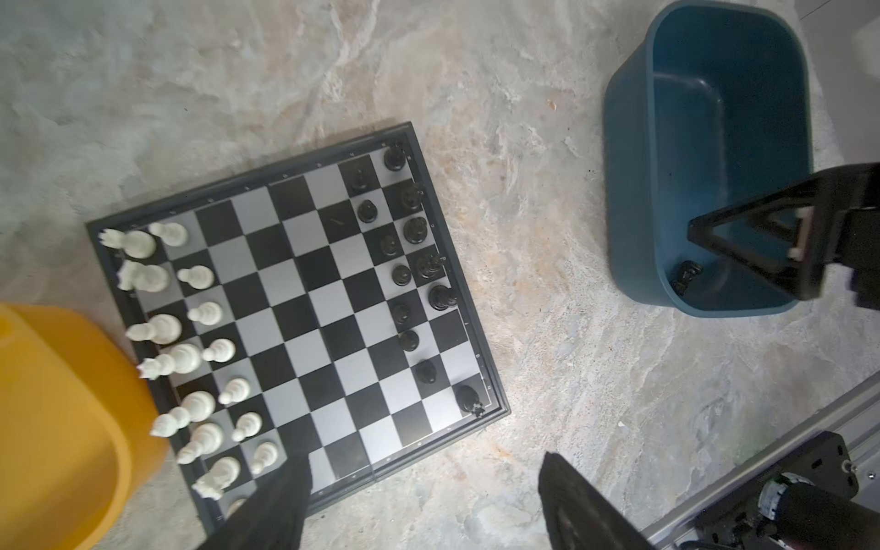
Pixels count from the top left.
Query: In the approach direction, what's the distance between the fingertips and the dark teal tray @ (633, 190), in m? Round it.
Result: 0.21 m.
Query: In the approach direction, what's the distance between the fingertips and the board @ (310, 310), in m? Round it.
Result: 0.15 m.
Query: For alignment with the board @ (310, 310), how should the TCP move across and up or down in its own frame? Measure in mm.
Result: Left 87 mm; down 31 mm.
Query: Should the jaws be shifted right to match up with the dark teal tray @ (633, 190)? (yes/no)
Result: Yes.
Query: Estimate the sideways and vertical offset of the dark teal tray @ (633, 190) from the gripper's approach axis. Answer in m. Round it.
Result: Right 0.19 m; up 0.04 m.
